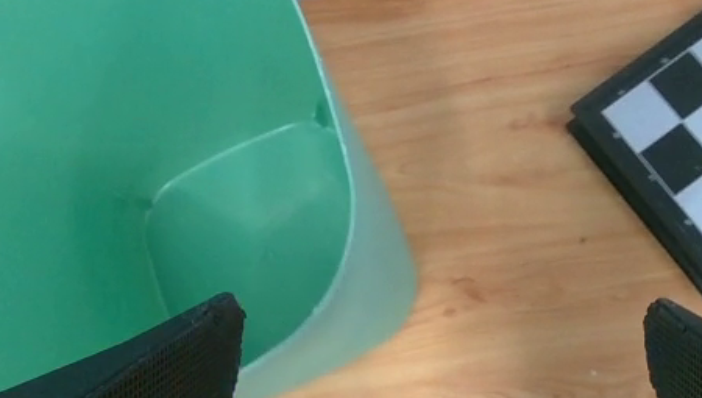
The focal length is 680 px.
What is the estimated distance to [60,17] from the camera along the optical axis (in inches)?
13.48

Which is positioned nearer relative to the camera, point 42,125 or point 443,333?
point 42,125

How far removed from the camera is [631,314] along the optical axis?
42.1 centimetres

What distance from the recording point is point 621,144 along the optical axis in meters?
0.411

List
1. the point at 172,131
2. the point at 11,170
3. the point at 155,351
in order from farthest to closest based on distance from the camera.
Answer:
the point at 172,131 > the point at 11,170 > the point at 155,351

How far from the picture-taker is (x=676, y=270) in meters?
0.420

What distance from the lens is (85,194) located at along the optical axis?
44.3 centimetres

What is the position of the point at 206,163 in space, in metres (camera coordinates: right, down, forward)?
(-0.103, -0.026, 0.510)

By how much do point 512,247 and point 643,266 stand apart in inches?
3.47

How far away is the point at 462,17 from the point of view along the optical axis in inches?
19.48

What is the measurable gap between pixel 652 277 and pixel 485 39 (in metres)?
0.206

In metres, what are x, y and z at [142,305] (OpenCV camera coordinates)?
(-0.138, 0.072, 0.474)

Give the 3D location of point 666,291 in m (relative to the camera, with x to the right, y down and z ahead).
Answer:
(0.208, 0.061, 0.419)

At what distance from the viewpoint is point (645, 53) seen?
0.420 meters

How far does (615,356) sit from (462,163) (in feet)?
0.548

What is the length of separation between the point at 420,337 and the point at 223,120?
0.649ft

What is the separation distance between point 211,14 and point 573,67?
0.826ft

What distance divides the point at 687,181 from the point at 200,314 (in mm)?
357

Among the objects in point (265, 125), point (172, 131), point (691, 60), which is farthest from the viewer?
point (265, 125)

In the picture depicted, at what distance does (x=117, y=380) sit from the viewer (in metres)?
0.098

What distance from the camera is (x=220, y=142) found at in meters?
0.497

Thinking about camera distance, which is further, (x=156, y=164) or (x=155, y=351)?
(x=156, y=164)

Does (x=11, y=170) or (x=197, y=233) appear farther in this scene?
(x=197, y=233)
